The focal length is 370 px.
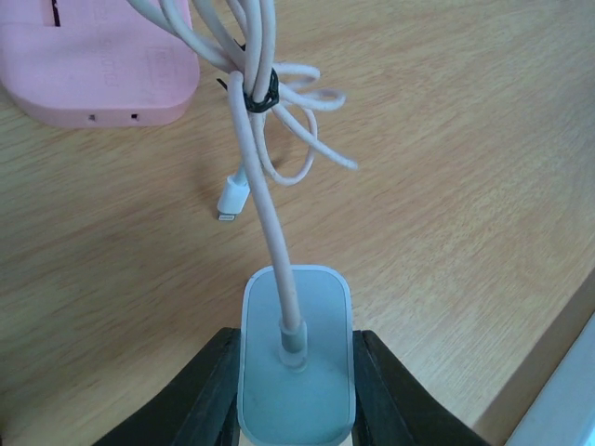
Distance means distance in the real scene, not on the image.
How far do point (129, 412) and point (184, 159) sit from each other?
0.09m

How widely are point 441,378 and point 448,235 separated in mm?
70

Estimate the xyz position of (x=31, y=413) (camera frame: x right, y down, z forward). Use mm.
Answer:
(-76, 55, 104)

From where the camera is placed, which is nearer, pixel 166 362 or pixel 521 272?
pixel 166 362

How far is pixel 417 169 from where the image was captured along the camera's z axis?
7.27 inches

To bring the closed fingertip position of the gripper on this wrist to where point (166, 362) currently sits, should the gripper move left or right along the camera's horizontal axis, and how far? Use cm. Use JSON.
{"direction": "left", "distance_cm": 4.3}

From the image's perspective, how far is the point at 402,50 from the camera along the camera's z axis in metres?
0.19

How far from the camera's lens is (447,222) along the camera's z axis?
189mm

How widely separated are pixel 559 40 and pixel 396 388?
31.6cm

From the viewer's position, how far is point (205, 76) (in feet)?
0.46

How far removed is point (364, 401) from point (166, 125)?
0.361ft

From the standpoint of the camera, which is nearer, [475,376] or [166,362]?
[166,362]

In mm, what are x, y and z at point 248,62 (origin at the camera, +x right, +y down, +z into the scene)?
(-10, -33, 76)

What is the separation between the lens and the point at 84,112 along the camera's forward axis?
0.11 m

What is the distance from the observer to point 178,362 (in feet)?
0.40

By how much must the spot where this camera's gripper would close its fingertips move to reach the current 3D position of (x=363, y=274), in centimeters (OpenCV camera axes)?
(3.0, -1.0, 6.6)

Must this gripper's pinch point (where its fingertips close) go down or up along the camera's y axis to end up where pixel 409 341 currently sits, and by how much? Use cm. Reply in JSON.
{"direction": "down", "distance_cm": 2.2}

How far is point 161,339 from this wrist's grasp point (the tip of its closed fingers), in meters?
0.05

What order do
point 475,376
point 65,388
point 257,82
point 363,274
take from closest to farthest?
point 257,82 → point 65,388 → point 363,274 → point 475,376

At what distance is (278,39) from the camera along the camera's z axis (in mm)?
158

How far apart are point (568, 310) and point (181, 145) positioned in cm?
24.7

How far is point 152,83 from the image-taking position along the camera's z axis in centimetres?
11.5

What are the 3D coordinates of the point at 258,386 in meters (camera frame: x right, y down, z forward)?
(-0.008, 0.038, 0.082)

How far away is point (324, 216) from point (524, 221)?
0.461ft

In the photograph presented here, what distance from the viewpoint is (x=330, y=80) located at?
6.61 inches

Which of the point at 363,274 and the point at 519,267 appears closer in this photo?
the point at 363,274

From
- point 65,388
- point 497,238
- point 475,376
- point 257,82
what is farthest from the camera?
point 497,238
